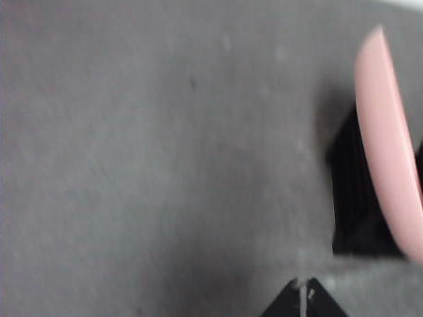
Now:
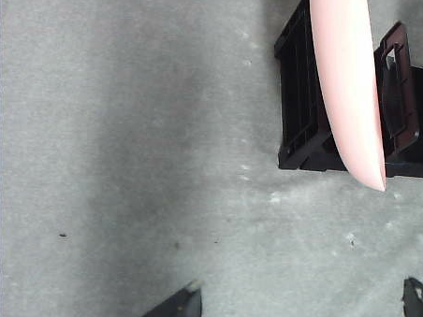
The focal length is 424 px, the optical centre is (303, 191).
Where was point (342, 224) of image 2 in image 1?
[397, 309]
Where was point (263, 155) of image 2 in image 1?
[318, 243]
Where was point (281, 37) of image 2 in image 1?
[330, 145]
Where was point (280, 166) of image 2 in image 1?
[334, 252]
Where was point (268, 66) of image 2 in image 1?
[319, 170]
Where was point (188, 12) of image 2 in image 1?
[253, 131]
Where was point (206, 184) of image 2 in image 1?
[266, 269]
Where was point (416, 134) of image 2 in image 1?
out of view
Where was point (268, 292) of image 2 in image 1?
out of view
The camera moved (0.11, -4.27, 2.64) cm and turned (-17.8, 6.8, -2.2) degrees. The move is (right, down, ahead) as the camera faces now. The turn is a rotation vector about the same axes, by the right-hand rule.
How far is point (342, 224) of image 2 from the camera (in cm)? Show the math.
Same point in image 1: (397, 309)
Lens distortion: small
With the camera's turn undone = (397, 309) rotated by (17.8, -6.8, 2.2) degrees = (341, 176)
Parallax in y = 176 - 224 = -48 px
Pixels from centre = 176 - 191 = -15 px
Depth = (focal length * move down - pixels from centre * move ahead) / parallax = (424 * (-4.27) - (-15) * 2.64) / (-48) = (-1810.48 - (-39.6)) / (-48) = -1770.88 / (-48) = 36.9 cm
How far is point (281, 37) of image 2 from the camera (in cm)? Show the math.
Same point in image 1: (330, 145)
Lens distortion: small
With the camera's turn undone = (330, 145) rotated by (17.8, -6.8, 2.2) degrees = (284, 2)
Parallax in y = 2 - 37 = -35 px
Pixels from centre = 2 - 191 = -189 px
Depth = (focal length * move down - pixels from centre * move ahead) / parallax = (424 * (-4.27) - (-189) * 2.64) / (-35) = (-1810.48 - (-498.96)) / (-35) = -1311.52 / (-35) = 37.5 cm
